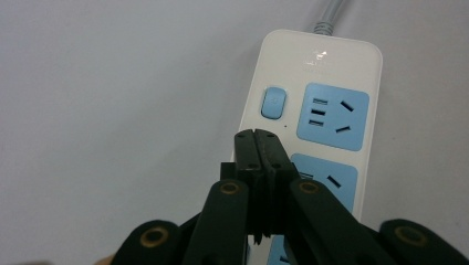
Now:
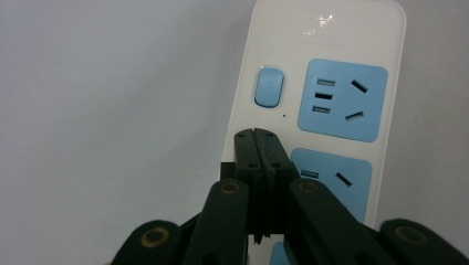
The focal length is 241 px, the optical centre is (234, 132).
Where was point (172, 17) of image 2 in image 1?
[191, 44]
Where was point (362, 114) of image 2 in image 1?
[349, 128]
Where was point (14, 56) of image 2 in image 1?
[46, 67]
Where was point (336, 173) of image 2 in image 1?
[328, 176]
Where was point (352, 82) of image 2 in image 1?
[341, 102]
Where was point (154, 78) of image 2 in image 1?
[171, 93]
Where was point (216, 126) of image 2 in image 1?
[223, 136]
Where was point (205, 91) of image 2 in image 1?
[215, 106]
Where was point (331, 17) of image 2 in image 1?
[324, 52]
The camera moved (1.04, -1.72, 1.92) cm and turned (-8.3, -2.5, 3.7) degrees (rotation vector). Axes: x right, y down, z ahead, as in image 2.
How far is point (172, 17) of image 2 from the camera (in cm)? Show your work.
Match in image 1: (191, 44)
Lens distortion: small
Without the rotation = (191, 44) rotated by (8.3, 2.5, -3.7) degrees = (192, 6)
Parallax in x = 192 − 172 = 20 px
Pixels from centre = 192 − 234 = -42 px
Depth = (focal length × move right − pixels from centre × move ahead) ÷ parallax = (241 × 1.04 − (-42) × 1.92) ÷ 20 = (250.64 − (-80.64)) ÷ 20 = 331.28 ÷ 20 = 16.6 cm
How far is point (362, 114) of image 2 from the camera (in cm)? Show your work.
Match in image 1: (349, 128)
Lens distortion: small
Without the rotation = (349, 128) rotated by (8.3, 2.5, -3.7) degrees = (362, 84)
Parallax in y = 84 − 114 = -30 px
Pixels from centre = 84 − 132 = -48 px
Depth = (focal length × move down − pixels from centre × move ahead) ÷ parallax = (241 × (-1.72) − (-48) × 1.92) ÷ (-30) = (-414.52 − (-92.16)) ÷ (-30) = -322.36 ÷ (-30) = 10.7 cm
